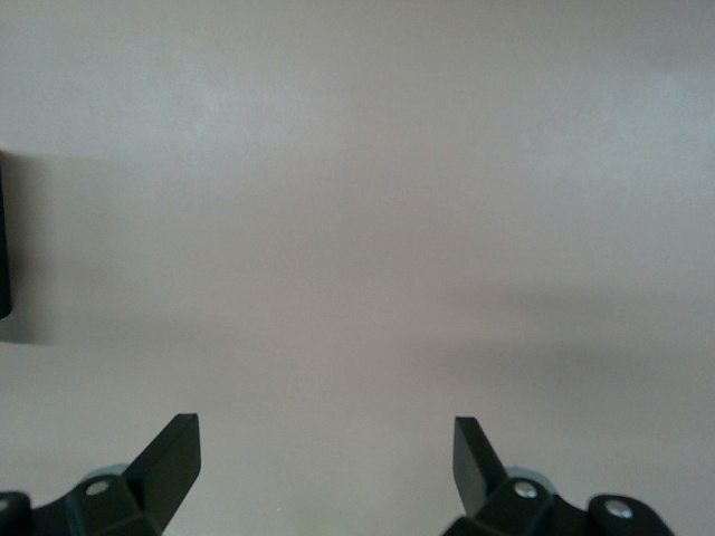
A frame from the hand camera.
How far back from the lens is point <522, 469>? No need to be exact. Close to 59 centimeters.
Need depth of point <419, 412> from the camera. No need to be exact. Around 58 centimeters.
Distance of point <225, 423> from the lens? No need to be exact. It's roughly 60 centimeters from the lens.
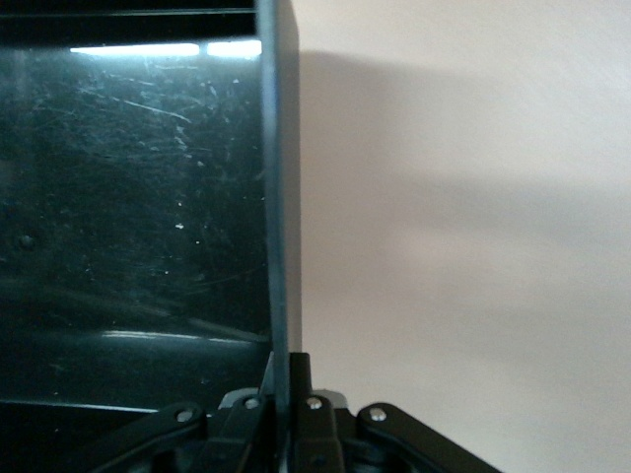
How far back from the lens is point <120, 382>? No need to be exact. Close to 23 centimeters.
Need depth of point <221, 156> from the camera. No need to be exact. Around 20 centimeters.
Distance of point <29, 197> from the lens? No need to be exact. It's roughly 21 centimeters from the lens.
